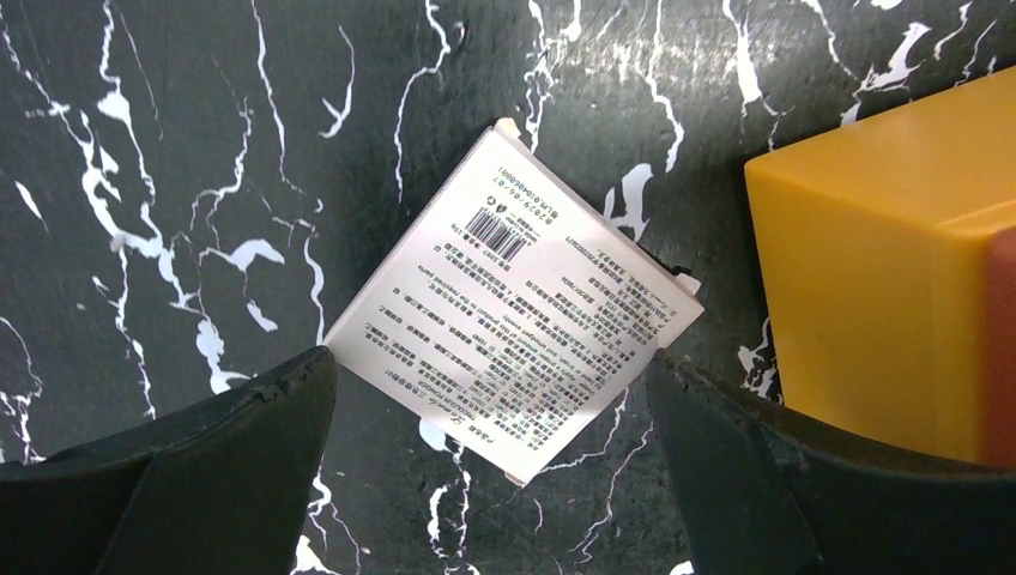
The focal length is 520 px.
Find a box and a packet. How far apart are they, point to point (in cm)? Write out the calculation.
Box: pixel (887, 276), depth ≈ 10.0 cm
Packet: pixel (515, 306), depth ≈ 14.1 cm
Gap across the image ≈ 7.1 cm
Depth gap = 14.1 - 10.0 = 4.1 cm
Distance = sqrt(gap across the image^2 + depth gap^2) = sqrt(7.1^2 + 4.1^2) = 8.2 cm
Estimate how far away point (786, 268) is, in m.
0.14
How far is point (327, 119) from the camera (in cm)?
13.7
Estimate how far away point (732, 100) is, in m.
0.14
